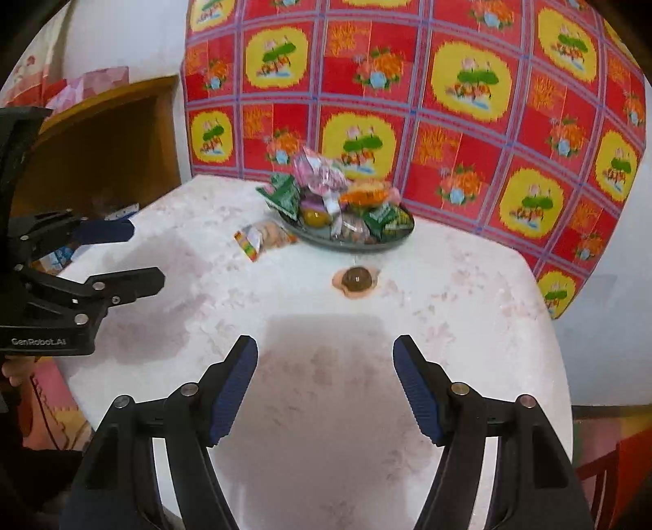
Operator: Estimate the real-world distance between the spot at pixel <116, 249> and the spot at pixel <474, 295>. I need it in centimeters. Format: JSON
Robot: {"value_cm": 44.2}
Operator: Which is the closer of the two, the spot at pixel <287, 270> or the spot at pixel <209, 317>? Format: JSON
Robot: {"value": "spot at pixel <209, 317>"}
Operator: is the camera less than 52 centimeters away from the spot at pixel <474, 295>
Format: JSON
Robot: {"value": true}
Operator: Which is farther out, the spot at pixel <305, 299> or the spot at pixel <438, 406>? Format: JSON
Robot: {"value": "spot at pixel <305, 299>"}
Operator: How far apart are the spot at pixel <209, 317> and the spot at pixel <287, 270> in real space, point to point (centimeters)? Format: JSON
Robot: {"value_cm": 8.8}
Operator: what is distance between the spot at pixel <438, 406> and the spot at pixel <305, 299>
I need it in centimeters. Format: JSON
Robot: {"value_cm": 15.9}
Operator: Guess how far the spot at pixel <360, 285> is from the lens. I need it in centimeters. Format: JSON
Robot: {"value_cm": 22.0}
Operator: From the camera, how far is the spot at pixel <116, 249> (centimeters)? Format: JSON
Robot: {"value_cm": 24.9}
